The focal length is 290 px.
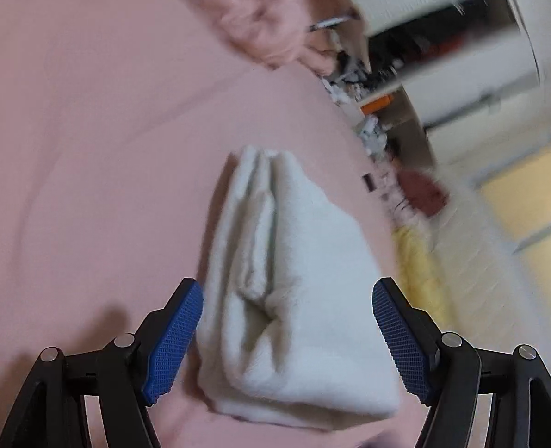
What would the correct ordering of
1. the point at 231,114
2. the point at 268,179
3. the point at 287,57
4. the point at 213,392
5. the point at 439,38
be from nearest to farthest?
1. the point at 213,392
2. the point at 268,179
3. the point at 231,114
4. the point at 287,57
5. the point at 439,38

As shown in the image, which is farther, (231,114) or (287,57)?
(287,57)

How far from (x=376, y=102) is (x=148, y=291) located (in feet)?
5.589

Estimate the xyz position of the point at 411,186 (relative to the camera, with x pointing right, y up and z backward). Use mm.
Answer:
(726, 196, -1403)

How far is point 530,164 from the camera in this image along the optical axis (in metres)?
1.216

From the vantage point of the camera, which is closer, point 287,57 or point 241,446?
point 241,446

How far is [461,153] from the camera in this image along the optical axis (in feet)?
5.131

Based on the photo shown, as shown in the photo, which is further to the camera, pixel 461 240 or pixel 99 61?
pixel 461 240

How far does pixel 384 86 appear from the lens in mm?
1460

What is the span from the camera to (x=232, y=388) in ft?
0.550

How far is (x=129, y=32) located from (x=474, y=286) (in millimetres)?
1405

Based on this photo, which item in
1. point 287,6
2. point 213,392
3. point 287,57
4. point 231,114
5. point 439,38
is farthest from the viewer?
point 439,38

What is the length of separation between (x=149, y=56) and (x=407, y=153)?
2.015 m

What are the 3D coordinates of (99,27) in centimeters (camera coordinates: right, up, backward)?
(-17.3, 18.4, -18.7)

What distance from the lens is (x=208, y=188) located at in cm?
26.1

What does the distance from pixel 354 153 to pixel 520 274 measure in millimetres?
944

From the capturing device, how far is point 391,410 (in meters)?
0.204

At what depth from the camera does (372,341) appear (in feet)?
0.818

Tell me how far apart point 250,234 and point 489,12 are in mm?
1996

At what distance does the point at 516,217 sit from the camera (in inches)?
44.60

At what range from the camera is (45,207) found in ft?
0.397

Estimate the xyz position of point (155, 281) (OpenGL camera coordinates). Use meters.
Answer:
(-0.079, -0.038, -0.173)

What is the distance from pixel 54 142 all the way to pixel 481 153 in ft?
6.852
